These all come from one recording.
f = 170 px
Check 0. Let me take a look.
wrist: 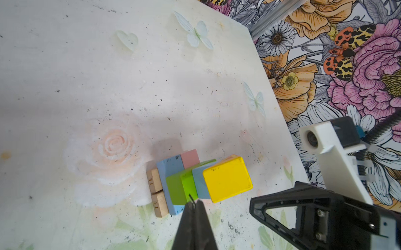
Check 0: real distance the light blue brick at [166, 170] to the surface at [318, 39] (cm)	67.5
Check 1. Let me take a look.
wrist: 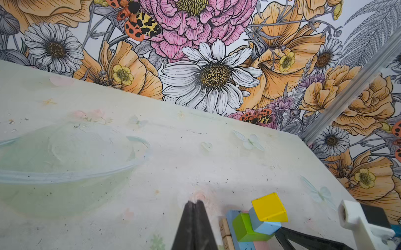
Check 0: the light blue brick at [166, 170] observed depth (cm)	19.7
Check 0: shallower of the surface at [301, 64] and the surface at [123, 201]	surface at [123, 201]
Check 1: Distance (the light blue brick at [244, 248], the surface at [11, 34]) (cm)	66.4
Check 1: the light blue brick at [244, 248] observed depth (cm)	27.0
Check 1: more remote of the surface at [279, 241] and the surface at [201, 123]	surface at [201, 123]
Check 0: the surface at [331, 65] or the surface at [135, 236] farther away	surface at [331, 65]
